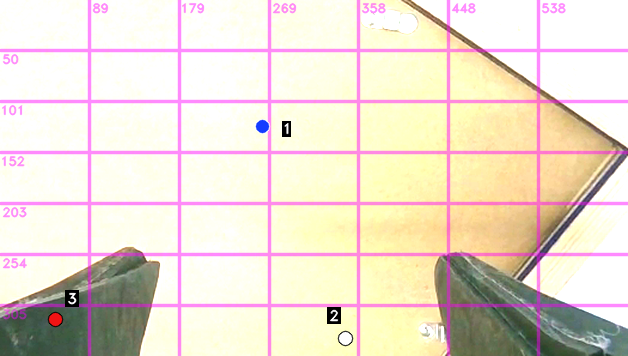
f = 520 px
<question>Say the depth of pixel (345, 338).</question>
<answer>About 25.4 cm.</answer>
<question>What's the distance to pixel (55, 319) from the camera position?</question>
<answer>About 9.0 cm.</answer>
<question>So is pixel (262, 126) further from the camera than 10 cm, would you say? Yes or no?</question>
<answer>Yes.</answer>
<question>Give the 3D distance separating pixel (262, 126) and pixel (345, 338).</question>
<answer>About 11.1 cm.</answer>
